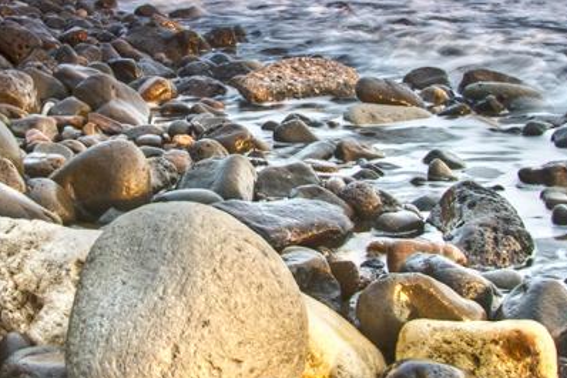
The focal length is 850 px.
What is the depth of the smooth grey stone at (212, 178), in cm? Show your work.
Edges: (183, 176), (256, 180)
Actual span ≈ 35.6 cm
Span in pixels = √((256 − 183)² + (180 − 176)²) = 73 px
Depth = focal length × actual span / span in pixels = 850 × 35.6 / 73 = 414.5 cm
